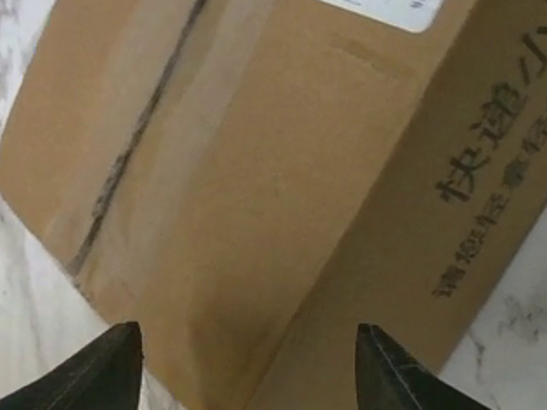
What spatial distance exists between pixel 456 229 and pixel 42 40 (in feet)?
0.487

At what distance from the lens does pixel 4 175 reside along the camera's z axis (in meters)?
0.232

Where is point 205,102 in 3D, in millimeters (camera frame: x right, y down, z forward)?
(-17, -26, 175)

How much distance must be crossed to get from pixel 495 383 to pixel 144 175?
0.126 meters

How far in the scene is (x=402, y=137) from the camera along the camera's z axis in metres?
0.140

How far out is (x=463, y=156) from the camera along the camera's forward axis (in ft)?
0.522

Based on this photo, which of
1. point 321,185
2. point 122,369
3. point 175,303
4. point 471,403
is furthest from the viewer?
point 175,303

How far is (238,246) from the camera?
0.526 feet

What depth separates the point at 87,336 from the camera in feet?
1.108

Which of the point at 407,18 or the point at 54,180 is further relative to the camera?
the point at 54,180

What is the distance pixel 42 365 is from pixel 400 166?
27.7 cm

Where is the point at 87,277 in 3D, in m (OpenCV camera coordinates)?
(-0.053, 0.021, 0.193)

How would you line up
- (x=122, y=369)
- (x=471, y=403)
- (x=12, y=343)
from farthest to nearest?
1. (x=12, y=343)
2. (x=122, y=369)
3. (x=471, y=403)

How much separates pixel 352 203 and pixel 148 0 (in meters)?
0.094

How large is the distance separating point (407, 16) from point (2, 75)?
0.352 m

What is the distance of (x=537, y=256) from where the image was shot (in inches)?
8.30

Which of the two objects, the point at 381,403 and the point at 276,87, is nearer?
the point at 381,403

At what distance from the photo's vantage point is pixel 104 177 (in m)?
0.195

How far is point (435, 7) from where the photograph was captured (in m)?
0.140

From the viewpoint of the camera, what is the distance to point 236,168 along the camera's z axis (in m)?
0.165

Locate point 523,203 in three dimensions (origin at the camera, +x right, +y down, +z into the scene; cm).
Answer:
(7.2, 0.0, 19.5)

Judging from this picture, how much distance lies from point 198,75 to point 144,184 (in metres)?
0.032
